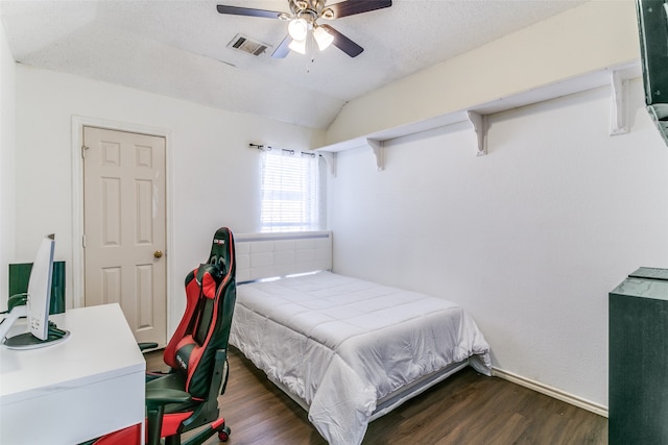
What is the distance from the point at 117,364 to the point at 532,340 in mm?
2647

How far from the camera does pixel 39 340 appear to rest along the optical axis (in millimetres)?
1354

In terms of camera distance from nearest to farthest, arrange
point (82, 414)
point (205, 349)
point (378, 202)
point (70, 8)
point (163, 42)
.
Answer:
point (82, 414) < point (205, 349) < point (70, 8) < point (163, 42) < point (378, 202)

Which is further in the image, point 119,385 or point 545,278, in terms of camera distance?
point 545,278

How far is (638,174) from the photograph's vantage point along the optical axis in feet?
6.34

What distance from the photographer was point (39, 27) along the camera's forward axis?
217 cm

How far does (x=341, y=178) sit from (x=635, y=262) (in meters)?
2.92

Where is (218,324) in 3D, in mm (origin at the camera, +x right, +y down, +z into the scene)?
(-549, 487, 1486)

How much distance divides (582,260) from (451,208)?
40.9 inches

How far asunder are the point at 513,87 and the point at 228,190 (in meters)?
2.82

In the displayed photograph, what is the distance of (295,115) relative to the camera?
3.78 m

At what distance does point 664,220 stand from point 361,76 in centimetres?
260

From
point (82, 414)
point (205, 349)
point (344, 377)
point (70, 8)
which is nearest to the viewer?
point (82, 414)

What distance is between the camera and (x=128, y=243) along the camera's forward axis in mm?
2850

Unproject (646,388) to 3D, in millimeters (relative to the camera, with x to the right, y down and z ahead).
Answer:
(1000, 531, 999)

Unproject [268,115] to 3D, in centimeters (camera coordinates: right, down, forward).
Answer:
(-76, -126, 366)

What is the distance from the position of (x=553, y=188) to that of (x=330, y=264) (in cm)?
268

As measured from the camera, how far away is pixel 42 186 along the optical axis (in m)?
2.46

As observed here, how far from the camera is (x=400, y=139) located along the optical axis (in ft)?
11.0

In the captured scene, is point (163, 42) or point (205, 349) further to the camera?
point (163, 42)

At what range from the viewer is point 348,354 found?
6.01ft

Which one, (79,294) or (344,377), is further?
(79,294)

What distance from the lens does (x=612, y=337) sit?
1080 mm
